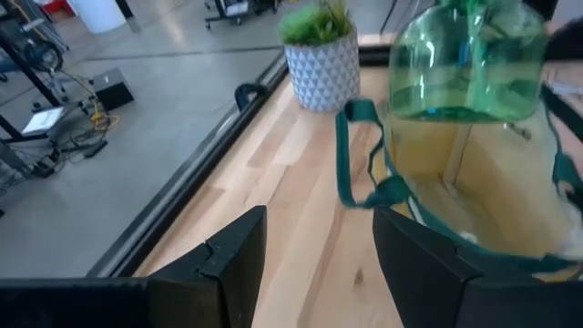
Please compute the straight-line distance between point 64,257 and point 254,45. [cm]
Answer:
About 269.2 centimetres
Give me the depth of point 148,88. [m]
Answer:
About 3.126 metres
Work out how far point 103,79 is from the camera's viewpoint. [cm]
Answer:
About 306.5 centimetres
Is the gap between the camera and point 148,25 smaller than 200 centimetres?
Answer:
No
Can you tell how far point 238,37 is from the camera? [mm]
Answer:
About 3646 millimetres
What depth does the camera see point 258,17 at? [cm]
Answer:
About 405.0 centimetres
